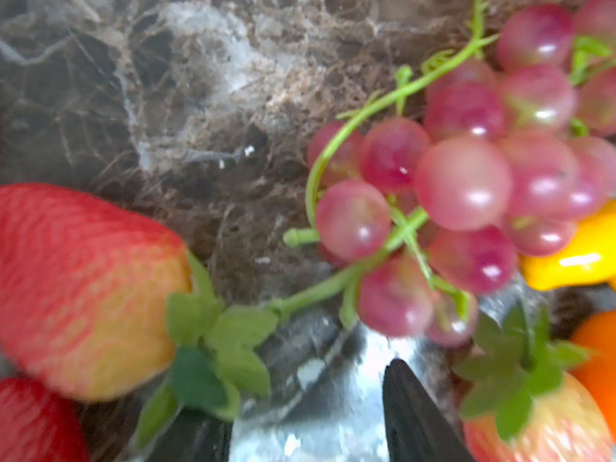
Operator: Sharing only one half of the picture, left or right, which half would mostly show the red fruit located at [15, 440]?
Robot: Left.
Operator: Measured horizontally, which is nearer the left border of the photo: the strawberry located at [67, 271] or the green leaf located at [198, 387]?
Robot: The strawberry.
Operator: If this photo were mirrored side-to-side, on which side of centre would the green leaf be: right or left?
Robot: Right.
